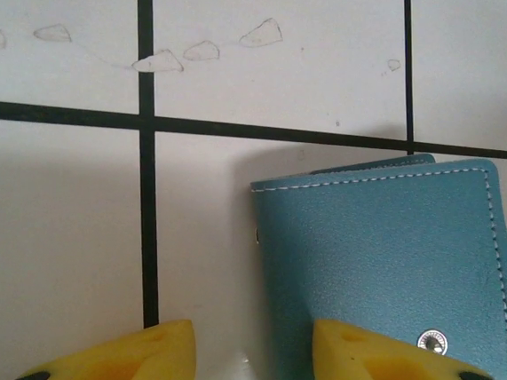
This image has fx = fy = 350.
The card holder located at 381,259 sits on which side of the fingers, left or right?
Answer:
Right
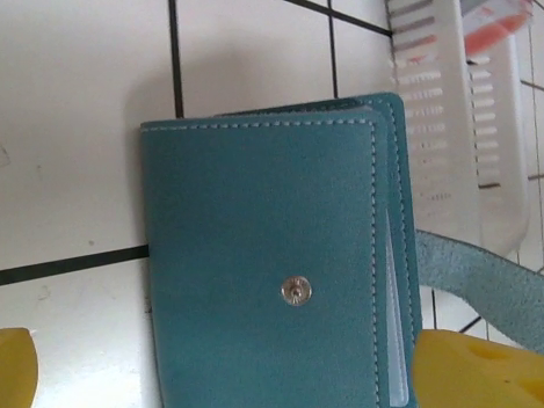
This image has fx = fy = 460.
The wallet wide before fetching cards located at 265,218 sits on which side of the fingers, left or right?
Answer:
Right
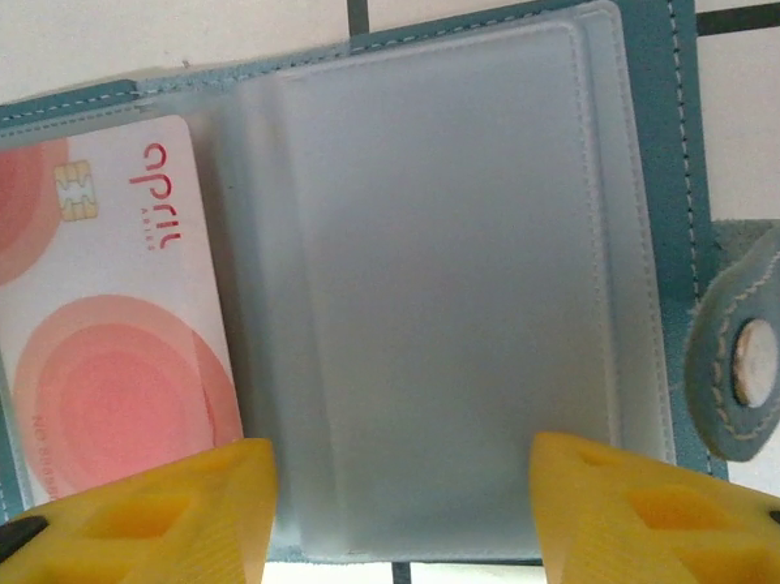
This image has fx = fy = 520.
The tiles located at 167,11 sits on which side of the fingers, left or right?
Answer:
Left
